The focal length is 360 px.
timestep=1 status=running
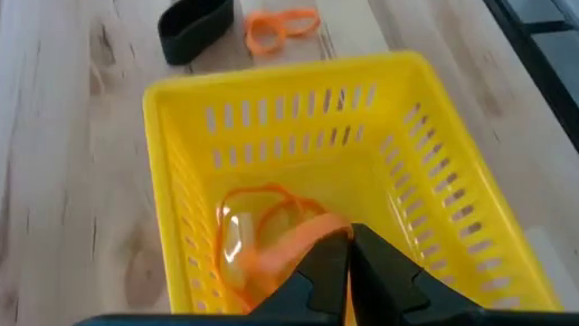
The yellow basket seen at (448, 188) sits 14.1 cm from the camera.
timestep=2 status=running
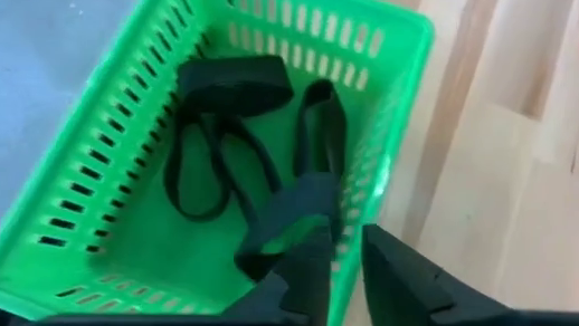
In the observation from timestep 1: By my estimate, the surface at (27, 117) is 18.5 cm from the camera.
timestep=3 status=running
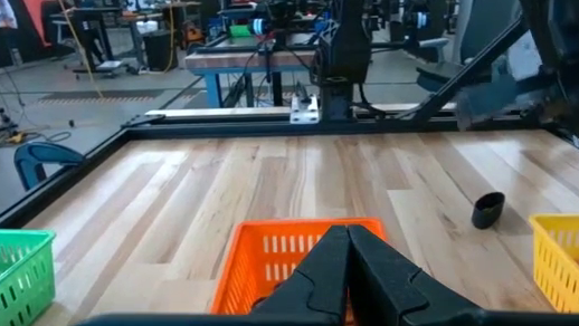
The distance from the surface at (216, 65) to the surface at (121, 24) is 432.5 cm.
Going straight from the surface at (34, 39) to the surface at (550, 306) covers 609.6 cm.
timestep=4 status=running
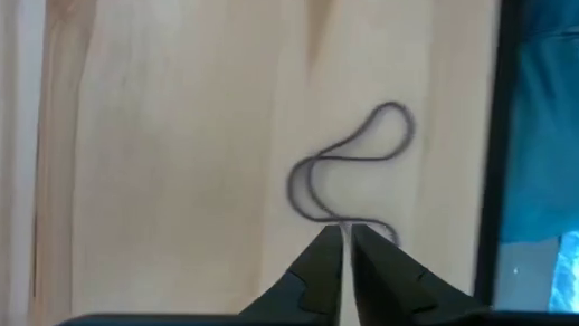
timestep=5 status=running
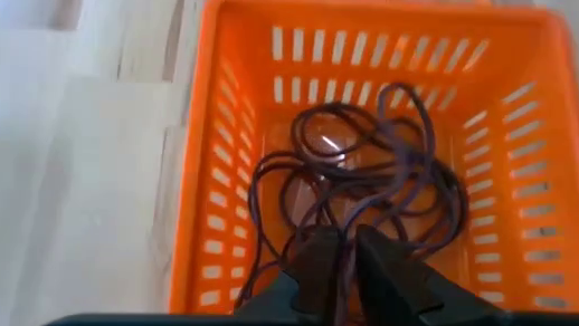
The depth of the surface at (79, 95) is 16.5 cm.
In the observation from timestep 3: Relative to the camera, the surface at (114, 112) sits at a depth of 393.5 cm.
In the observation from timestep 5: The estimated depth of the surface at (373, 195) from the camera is 14.5 cm.
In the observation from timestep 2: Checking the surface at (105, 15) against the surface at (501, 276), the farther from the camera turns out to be the surface at (105, 15).
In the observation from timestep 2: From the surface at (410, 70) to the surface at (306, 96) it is 5.7 cm.
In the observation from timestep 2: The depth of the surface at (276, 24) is 17.4 cm.
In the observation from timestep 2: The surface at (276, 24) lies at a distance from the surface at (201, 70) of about 4.2 cm.
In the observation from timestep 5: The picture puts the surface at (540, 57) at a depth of 11.2 cm.
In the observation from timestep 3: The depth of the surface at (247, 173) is 50.4 cm.
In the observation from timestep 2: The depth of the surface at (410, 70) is 13.9 cm.
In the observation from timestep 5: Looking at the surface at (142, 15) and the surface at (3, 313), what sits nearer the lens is the surface at (3, 313).
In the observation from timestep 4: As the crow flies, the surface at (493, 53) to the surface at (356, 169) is 12.2 cm.
